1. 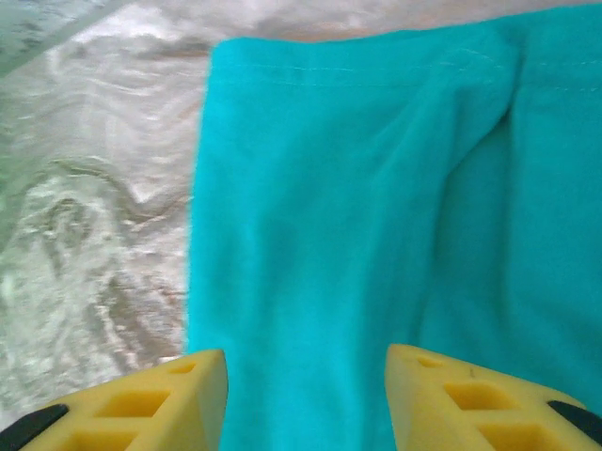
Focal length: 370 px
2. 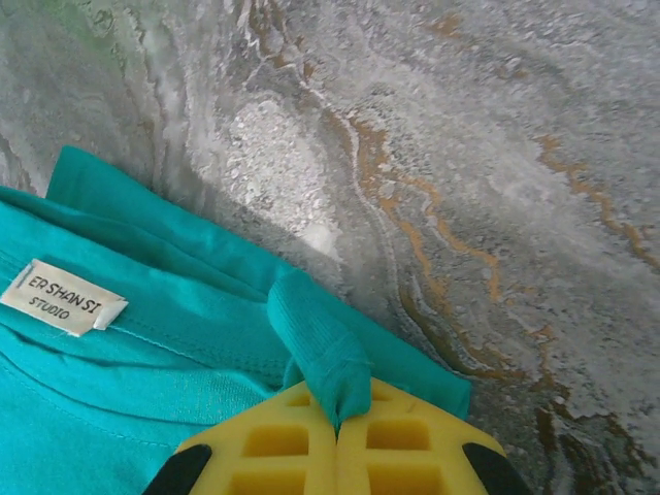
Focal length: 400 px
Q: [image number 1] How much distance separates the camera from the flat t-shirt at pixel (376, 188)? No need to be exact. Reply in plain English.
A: Estimated at 129mm.
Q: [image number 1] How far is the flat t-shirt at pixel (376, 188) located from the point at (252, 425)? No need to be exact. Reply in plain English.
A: The distance is about 102mm.
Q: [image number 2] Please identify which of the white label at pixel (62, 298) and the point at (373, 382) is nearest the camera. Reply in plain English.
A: Should be the point at (373, 382).
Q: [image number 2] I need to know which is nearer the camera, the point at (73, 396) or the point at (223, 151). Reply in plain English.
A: The point at (73, 396) is closer to the camera.
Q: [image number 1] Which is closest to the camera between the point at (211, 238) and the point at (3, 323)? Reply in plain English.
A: The point at (211, 238) is nearer the lens.
